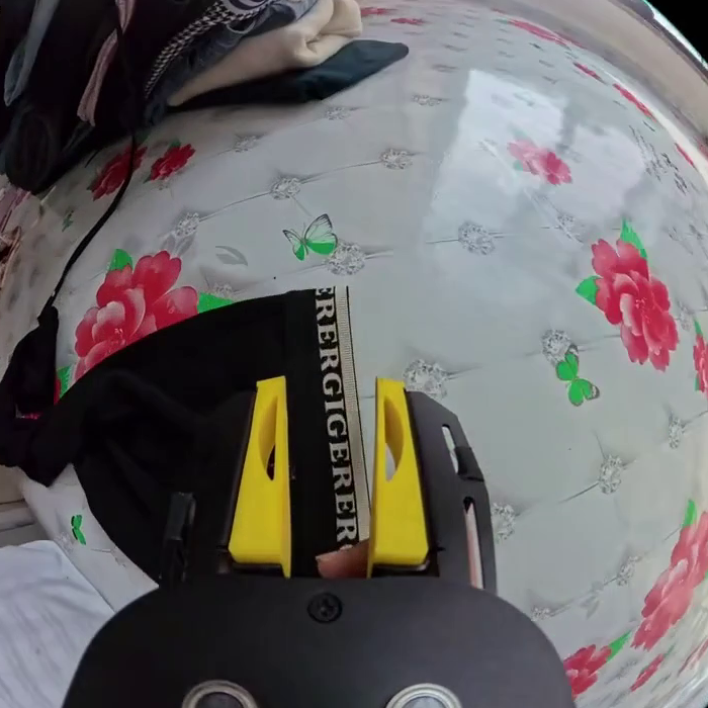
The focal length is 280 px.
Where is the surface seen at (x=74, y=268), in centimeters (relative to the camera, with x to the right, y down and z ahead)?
(-43.4, -15.5, 30.0)

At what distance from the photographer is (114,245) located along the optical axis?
29.5 cm

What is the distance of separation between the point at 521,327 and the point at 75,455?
485 mm

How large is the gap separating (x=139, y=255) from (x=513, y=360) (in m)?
0.423

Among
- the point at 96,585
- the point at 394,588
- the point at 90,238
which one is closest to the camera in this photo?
the point at 394,588

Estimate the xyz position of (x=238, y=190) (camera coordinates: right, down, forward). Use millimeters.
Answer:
(-128, -195, 286)

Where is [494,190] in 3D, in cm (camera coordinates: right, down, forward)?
(15.2, -17.4, 26.0)

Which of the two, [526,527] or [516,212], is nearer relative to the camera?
[526,527]

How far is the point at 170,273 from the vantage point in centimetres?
26.5

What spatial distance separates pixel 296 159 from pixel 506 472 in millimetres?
381

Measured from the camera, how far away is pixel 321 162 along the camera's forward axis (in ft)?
0.934

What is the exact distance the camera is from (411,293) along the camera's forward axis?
0.236 meters

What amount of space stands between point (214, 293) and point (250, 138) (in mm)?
249

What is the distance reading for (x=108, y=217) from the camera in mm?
316

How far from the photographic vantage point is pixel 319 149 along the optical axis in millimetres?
292

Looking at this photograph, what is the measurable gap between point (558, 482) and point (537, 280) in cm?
17.7

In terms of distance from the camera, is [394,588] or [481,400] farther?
[481,400]

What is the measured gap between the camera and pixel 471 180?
264mm

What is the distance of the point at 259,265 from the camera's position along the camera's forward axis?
0.255 metres

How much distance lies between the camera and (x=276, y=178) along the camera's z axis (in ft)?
0.934

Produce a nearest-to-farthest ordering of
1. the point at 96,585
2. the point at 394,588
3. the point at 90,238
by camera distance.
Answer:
the point at 394,588, the point at 96,585, the point at 90,238

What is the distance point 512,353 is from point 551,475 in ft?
0.353

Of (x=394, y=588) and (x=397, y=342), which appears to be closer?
(x=394, y=588)
